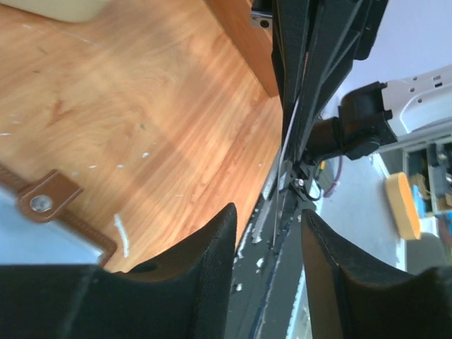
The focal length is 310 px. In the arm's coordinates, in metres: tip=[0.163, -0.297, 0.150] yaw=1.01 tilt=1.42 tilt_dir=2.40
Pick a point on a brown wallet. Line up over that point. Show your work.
Brown wallet: pixel (44, 197)
Where the gripper would land: (123, 246)
Gap right in the image ~ -0.067 m
Gap up in the image ~ 0.011 m
Image right, in the arm's axes = (cos(yaw), sin(yaw)) = (cos(1.01), sin(1.01)) = (0.532, 0.847)
Image up, in the arm's axes = (-sin(yaw), cos(yaw)) = (-0.847, 0.532)
Move = gap right * image right + gap up * image up = -0.067 * (0.532, 0.847) + 0.011 * (-0.847, 0.532) = (-0.045, -0.051) m
Goal = tip + move = (0.163, -0.297) + (-0.045, -0.051) = (0.118, -0.348) m
Length of the move = sqrt((-0.045)**2 + (-0.051)**2) = 0.068 m
Already lined up (within 0.02 m)? 0.068 >= 0.02, so no
